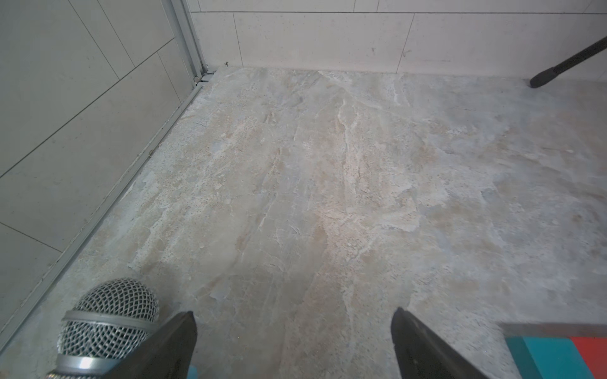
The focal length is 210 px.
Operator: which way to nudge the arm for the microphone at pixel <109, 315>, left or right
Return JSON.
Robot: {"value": "left"}
